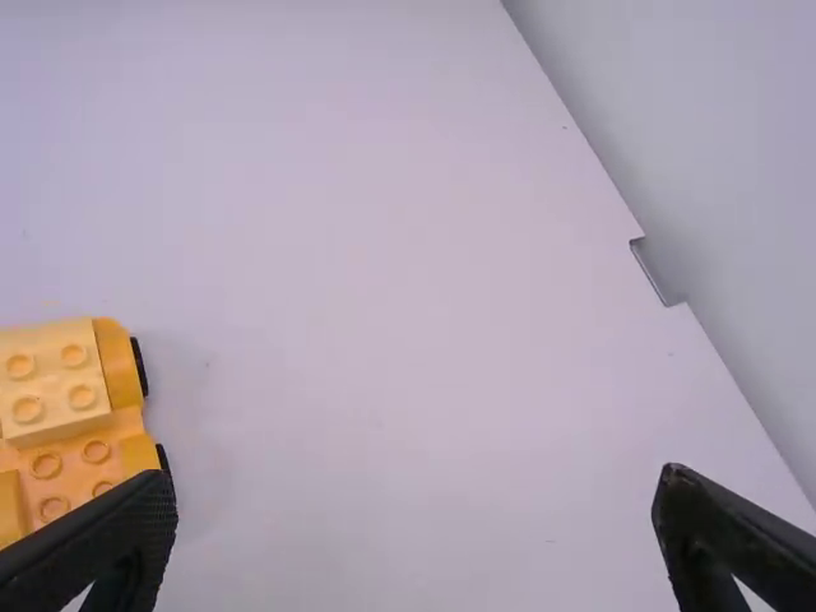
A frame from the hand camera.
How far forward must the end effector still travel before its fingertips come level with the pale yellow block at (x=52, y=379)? roughly 8 cm
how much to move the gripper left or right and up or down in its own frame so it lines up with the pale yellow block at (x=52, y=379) 13 cm left, 3 cm down
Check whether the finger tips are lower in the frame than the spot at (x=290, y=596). no
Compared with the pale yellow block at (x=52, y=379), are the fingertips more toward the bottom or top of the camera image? bottom
